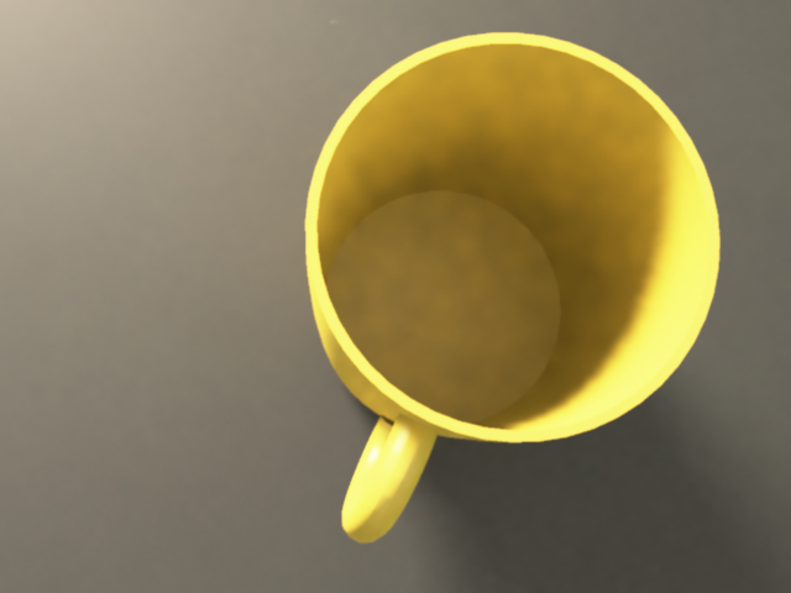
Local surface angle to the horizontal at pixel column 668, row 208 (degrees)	89°
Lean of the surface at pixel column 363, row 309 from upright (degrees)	90°
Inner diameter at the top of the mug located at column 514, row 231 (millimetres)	83 mm
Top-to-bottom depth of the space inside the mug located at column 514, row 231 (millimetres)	113 mm
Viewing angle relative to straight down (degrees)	10°
